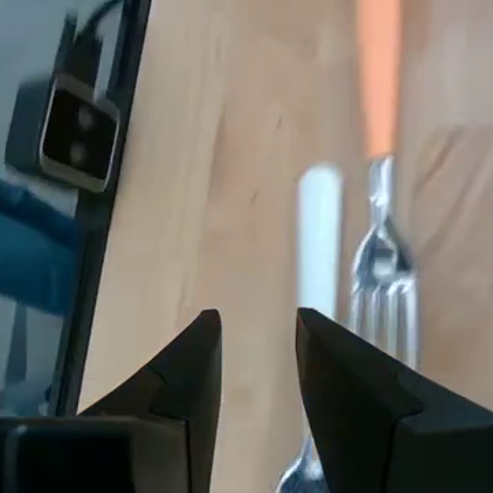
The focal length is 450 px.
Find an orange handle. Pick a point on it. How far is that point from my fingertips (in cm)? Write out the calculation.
Where the fingertips would meet: at (264, 323), depth ≈ 10.9 cm
Orange handle: at (381, 114), depth ≈ 17.5 cm
Forward = object depth − fingertip depth = 17.5 − 10.9 = 6.6 cm
Right of the fingertips ≈ 5.3 cm
Down from the fingertips ≈ -7.1 cm
Total distance = √(forward² + right² + down²) = √(6.6² + 5.3² + (-7.1)²) = 11.0 cm
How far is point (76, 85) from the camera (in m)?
0.219
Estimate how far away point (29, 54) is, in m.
1.546
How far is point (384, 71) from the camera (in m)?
0.175
